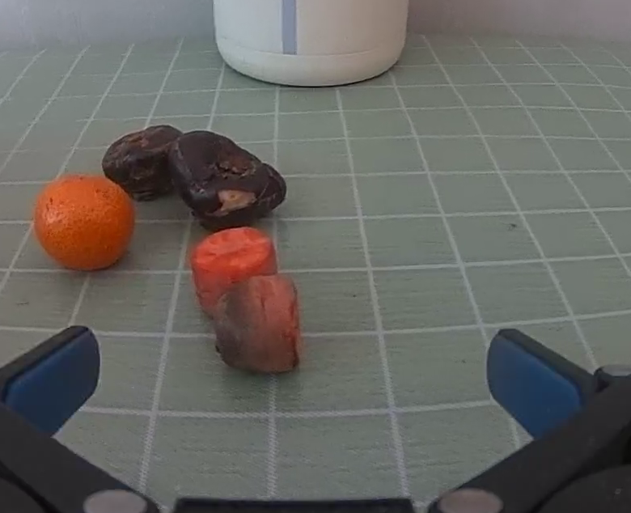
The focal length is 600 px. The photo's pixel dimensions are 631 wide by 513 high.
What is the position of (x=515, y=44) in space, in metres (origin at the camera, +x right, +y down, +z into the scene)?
(0.152, -0.156, 0.416)

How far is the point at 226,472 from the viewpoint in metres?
0.161

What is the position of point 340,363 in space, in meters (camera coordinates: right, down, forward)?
(0.008, 0.035, 0.194)

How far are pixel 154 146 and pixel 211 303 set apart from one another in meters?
0.087

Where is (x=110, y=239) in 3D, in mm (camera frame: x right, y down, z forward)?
(-75, -5, 212)

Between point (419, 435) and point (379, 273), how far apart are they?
7.4 centimetres

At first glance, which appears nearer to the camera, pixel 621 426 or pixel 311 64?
pixel 621 426

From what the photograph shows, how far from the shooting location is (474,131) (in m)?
0.313

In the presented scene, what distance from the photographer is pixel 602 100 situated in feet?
1.138

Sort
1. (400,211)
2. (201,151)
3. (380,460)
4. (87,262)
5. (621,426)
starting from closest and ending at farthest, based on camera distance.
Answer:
(621,426), (380,460), (87,262), (201,151), (400,211)

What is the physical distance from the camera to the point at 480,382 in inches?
7.34

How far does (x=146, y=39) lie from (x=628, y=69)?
0.368 metres

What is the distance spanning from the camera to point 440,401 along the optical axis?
18.1 cm

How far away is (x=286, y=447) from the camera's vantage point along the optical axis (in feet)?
0.552

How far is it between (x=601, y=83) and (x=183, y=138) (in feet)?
0.941

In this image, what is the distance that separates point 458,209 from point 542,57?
209mm

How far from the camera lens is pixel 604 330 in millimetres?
202

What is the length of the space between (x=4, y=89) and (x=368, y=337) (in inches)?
12.21

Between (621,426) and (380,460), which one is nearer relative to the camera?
(621,426)

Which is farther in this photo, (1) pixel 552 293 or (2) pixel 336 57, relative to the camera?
(2) pixel 336 57

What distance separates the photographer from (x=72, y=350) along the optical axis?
0.113 meters

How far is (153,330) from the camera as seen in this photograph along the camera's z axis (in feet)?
0.667

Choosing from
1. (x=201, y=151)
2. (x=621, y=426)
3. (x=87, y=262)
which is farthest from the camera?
(x=201, y=151)
